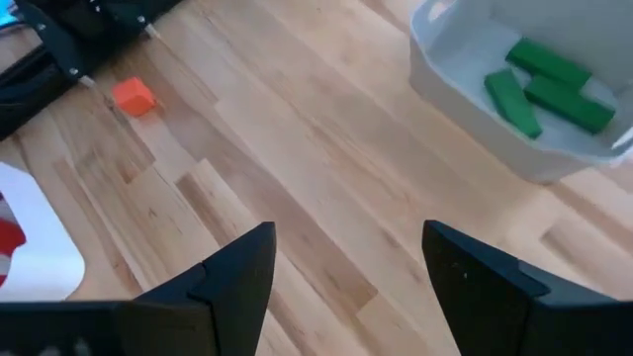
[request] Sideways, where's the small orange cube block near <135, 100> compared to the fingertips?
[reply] left 9.0 in
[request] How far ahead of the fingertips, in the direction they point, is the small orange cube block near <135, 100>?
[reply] around 10.9 in
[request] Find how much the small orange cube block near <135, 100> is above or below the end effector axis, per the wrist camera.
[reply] up 0.4 in
